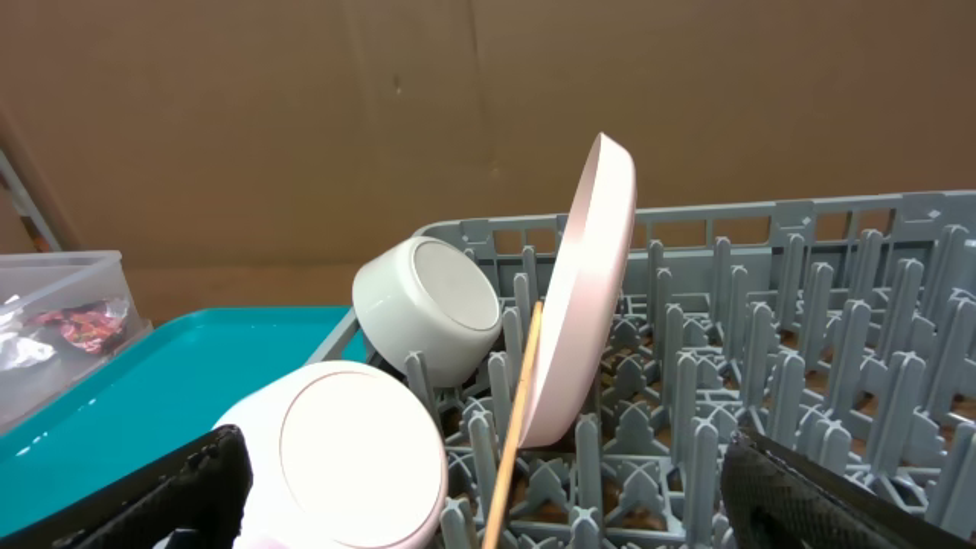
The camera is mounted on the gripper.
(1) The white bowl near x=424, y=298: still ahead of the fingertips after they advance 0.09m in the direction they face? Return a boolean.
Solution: true
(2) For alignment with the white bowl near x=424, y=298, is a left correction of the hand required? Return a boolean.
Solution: true
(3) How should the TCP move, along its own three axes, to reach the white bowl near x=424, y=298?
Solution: 0.040m left, 0.080m down and 0.218m forward
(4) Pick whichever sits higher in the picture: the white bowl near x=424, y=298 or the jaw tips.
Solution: the white bowl near x=424, y=298
